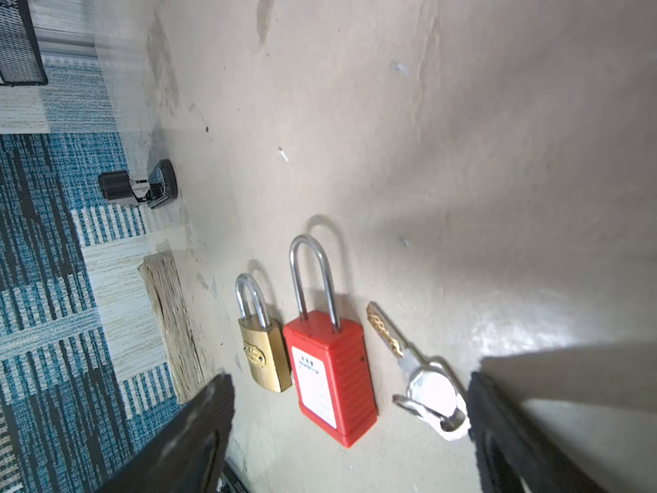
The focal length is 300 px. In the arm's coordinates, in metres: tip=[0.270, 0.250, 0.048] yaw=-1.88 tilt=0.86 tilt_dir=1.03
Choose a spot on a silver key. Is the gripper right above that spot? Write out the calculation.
Silver key: at (433, 400)
Where the gripper would land: (410, 347)
Error right in the image ≈ 0.011 m
Error up in the image ≈ -0.016 m
Image right, in the arm's axes = (cos(yaw), sin(yaw)) = (cos(-1.88), sin(-1.88)) = (-0.304, -0.953)
Image up, in the arm's axes = (-sin(yaw), cos(yaw)) = (0.953, -0.304)
Move = error right * image right + error up * image up = 0.011 * (-0.304, -0.953) + (-0.016) * (0.953, -0.304) = (-0.019, -0.006) m
New position = tip + move = (0.270, 0.250) + (-0.019, -0.006) = (0.251, 0.244) m
Distance to move = sqrt((-0.019)^2 + (-0.006)^2) = 0.01992 m
Lined up (within 0.02 m)? 0.01992 < 0.02, so yes
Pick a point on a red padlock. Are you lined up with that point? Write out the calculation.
Red padlock: at (324, 339)
Where the gripper would land: (410, 347)
Error right in the image ≈ -0.030 m
Error up in the image ≈ -0.004 m
Image right, in the arm's axes = (cos(yaw), sin(yaw)) = (cos(-1.88), sin(-1.88)) = (-0.304, -0.953)
Image up, in the arm's axes = (-sin(yaw), cos(yaw)) = (0.953, -0.304)
Move = error right * image right + error up * image up = -0.030 * (-0.304, -0.953) + (-0.004) * (0.953, -0.304) = (0.005, 0.030) m
New position = tip + move = (0.270, 0.250) + (0.005, 0.030) = (0.275, 0.280) m
Distance to move = sqrt(0.005^2 + 0.030^2) = 0.030 m
Lined up (within 0.02 m)? 0.030 >= 0.02, so no
